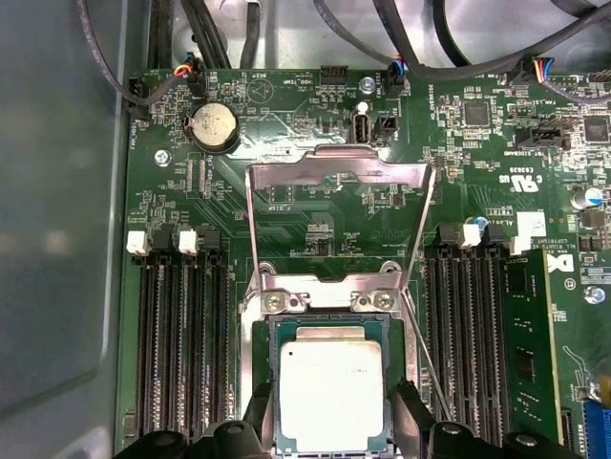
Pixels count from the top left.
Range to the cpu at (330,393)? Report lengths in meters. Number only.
0.153
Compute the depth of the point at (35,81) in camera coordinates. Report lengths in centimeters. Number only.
11.6
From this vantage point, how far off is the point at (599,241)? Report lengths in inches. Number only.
6.7
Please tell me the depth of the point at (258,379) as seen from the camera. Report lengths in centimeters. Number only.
16.1
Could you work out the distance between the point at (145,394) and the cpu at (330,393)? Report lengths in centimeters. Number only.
7.7
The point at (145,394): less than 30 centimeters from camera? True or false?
true
